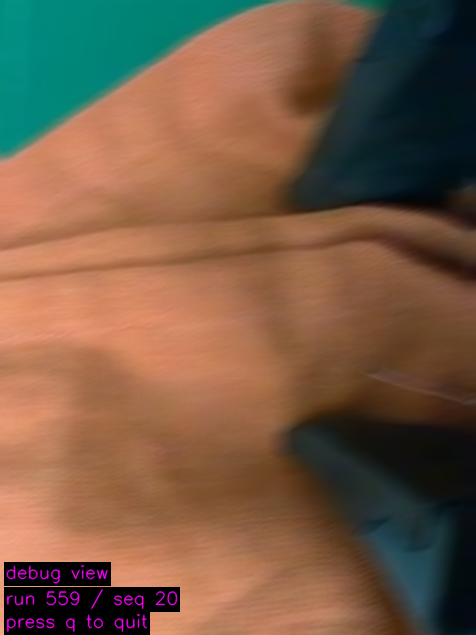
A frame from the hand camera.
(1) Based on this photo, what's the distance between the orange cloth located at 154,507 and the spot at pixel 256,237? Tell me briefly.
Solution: Straight line: 53 millimetres.
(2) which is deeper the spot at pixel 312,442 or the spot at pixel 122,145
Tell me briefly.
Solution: Looks like the spot at pixel 122,145.
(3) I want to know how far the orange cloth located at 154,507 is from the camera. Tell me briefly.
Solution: Roughly 102 millimetres from the viewpoint.
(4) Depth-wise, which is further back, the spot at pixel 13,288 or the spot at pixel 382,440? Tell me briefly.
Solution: The spot at pixel 13,288 is deeper.
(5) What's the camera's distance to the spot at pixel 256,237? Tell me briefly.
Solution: It's roughly 110 millimetres from the lens.
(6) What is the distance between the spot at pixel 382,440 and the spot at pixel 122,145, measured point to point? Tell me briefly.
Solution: Around 83 millimetres.
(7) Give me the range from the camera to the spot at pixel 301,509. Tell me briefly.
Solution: The spot at pixel 301,509 sits about 100 millimetres away.
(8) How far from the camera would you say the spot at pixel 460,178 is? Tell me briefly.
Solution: It's about 91 millimetres away.
